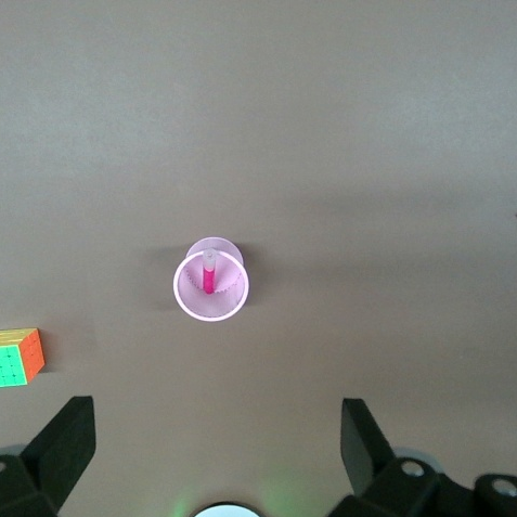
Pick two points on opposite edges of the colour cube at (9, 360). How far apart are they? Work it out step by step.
Physical size ≈ 8.1 cm
Opposite edges: (4, 331), (15, 385)
Apparent size = sqrt((15 - 4)^2 + (385 - 331)^2) = 55 px
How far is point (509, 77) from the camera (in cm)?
54.9
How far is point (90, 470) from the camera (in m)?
0.681
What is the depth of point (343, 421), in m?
0.160
